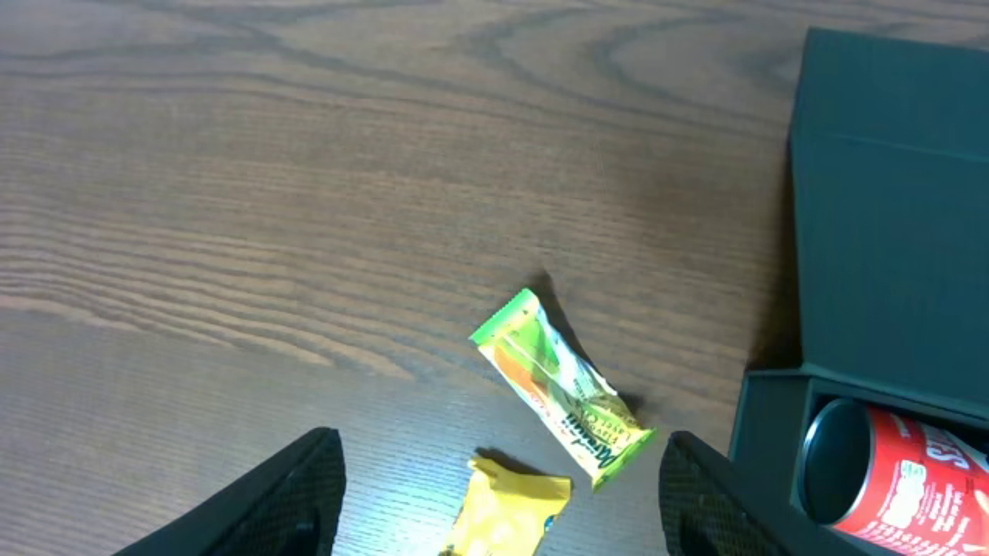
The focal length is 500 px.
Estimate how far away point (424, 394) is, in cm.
33.7
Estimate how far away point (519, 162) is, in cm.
35.6
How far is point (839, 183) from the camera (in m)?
0.307
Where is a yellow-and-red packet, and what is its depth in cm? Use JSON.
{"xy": [553, 379], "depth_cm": 30.6}
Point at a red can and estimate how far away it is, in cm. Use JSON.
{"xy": [893, 478], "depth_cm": 23.1}
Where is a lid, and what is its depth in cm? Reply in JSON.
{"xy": [890, 113], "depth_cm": 32.7}
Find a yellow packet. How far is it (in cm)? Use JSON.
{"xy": [513, 501], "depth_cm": 29.3}
